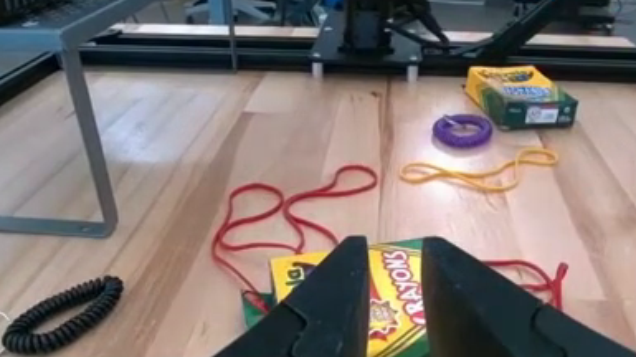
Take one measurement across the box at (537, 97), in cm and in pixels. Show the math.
Actual span ≈ 9.6 cm
Edges: (471, 97), (574, 97)
Apparent span = 574 − 471 = 103 px
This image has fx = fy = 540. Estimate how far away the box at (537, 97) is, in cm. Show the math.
Depth = focal length × actual span ÷ apparent span = 540 × 9.6 ÷ 103 = 50.3 cm
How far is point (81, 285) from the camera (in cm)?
29.9
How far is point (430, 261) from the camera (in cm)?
9.5
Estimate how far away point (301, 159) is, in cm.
44.1
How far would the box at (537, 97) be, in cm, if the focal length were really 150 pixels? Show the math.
Depth = focal length × actual span ÷ apparent span = 150 × 9.6 ÷ 103 = 14.0 cm
